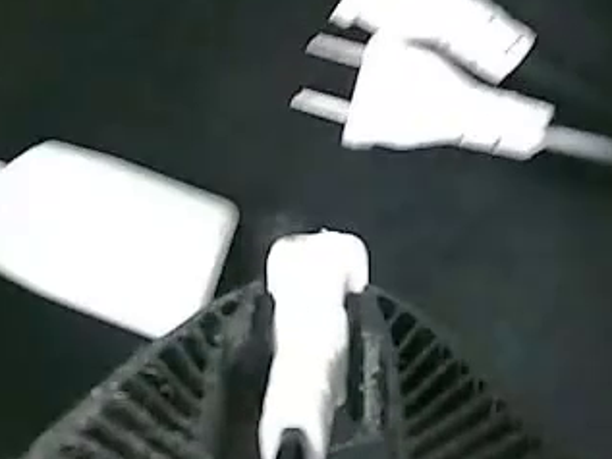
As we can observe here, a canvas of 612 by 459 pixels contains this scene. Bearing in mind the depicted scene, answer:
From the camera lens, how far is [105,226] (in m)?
0.20

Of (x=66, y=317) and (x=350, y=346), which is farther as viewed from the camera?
(x=66, y=317)

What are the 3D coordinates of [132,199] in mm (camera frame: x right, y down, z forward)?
(-39, -7, 200)

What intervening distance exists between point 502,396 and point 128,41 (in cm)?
12.8

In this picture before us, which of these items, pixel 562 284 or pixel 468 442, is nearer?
pixel 468 442

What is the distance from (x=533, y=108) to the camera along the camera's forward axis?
0.568 ft

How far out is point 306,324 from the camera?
0.13m

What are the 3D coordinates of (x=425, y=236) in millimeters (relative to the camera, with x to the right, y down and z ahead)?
(28, 2, 204)

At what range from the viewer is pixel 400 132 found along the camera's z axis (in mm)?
182

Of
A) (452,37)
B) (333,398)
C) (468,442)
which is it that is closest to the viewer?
(468,442)

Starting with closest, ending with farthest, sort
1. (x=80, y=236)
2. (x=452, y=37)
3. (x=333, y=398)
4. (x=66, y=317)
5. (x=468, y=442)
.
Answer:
(x=468, y=442) < (x=333, y=398) < (x=452, y=37) < (x=80, y=236) < (x=66, y=317)

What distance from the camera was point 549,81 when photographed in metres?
0.19

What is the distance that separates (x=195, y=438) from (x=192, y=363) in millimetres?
16

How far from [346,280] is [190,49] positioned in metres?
0.08

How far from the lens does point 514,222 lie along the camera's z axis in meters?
0.20

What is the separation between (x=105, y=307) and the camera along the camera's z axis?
20.5 centimetres

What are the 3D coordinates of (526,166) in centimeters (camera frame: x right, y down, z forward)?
(4.9, -1.4, 19.4)

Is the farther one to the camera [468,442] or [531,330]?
[531,330]

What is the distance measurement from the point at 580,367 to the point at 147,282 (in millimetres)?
105

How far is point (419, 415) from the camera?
0.338ft

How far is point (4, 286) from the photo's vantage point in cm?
22.5

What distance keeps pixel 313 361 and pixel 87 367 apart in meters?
0.12

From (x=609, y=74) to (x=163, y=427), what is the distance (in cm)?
12.8
